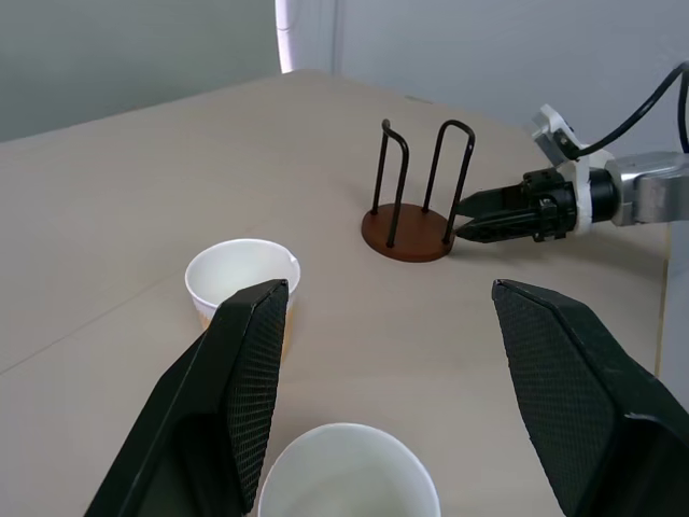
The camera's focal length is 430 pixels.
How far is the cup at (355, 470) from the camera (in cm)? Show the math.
Physical size: about 6.5 cm
Edges: (270, 470), (425, 470)
Size in the image = 425 - 270 = 155 px
Depth = focal length * physical size / size in the image = 430 * 6.5 / 155 = 18.0 cm
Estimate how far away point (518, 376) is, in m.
0.091
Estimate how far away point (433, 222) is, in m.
0.456
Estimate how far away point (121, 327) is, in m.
0.318
